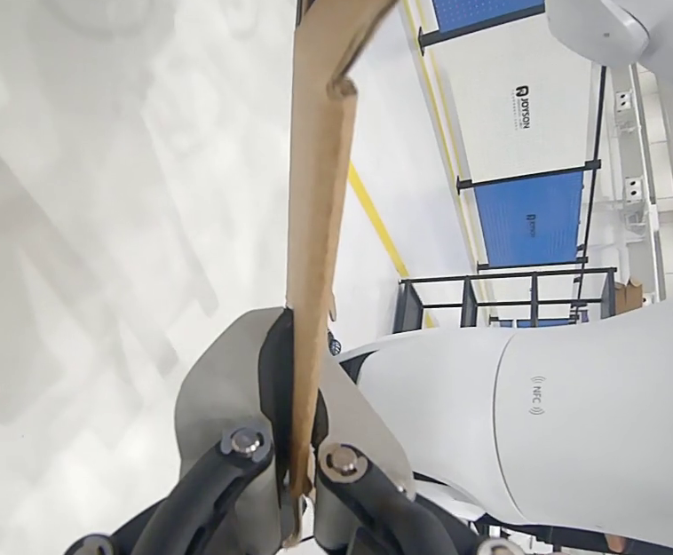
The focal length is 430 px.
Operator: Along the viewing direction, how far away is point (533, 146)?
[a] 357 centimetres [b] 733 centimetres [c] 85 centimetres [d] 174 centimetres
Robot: a
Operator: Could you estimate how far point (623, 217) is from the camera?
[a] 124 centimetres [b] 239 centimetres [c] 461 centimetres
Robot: c
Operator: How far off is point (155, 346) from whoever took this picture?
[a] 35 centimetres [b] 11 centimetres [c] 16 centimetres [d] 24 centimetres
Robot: d
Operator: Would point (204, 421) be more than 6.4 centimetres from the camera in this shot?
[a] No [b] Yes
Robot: b
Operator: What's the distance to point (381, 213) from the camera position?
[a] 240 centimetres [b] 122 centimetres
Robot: a
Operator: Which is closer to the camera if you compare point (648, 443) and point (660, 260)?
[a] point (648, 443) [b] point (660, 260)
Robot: a
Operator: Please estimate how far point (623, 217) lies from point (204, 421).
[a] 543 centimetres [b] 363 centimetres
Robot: a
